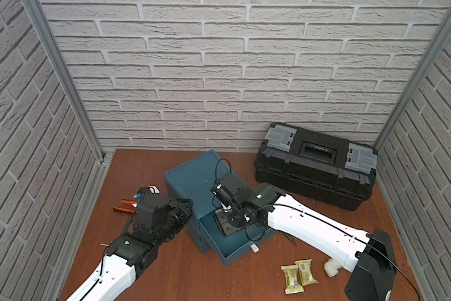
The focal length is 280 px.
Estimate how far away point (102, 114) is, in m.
1.116
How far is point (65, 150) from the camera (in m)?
1.004
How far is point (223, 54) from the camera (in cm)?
93.1
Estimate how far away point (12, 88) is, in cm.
74.0
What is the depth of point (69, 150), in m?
1.042
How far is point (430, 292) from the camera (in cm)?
92.0
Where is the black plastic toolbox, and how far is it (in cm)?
(320, 166), 97.0 cm
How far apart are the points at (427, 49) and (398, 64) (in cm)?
8.4
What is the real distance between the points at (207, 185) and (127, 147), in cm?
56.9
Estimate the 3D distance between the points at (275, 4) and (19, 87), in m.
0.743
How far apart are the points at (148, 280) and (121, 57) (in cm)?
72.8
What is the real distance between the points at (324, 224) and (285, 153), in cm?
51.0
